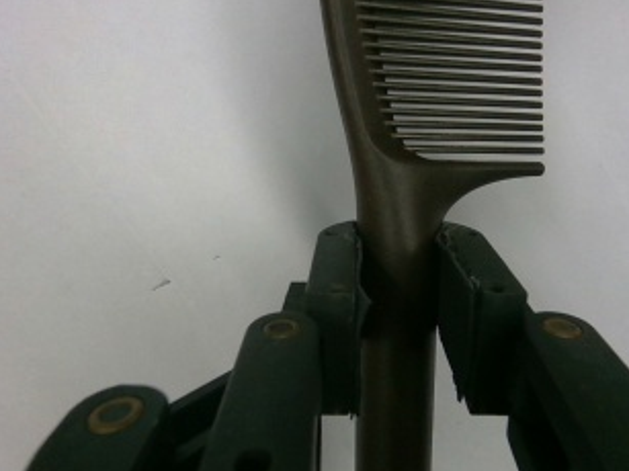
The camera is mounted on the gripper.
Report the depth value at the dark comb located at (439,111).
~82 millimeters.

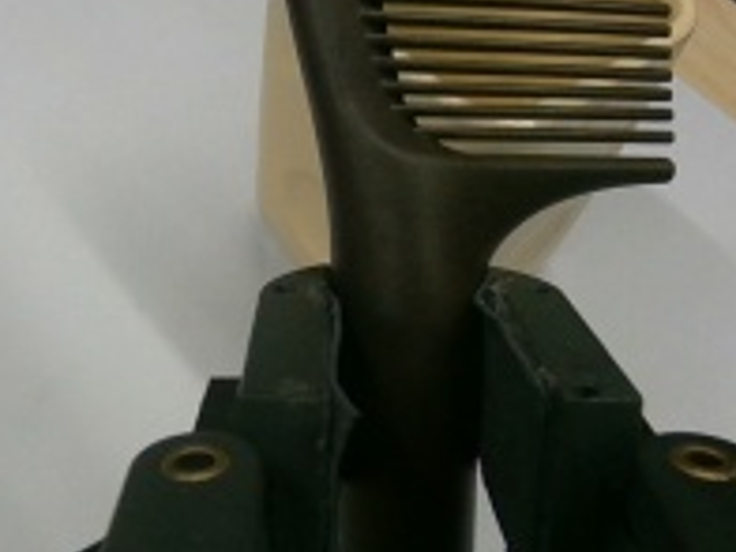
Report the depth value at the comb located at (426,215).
~86 millimeters.

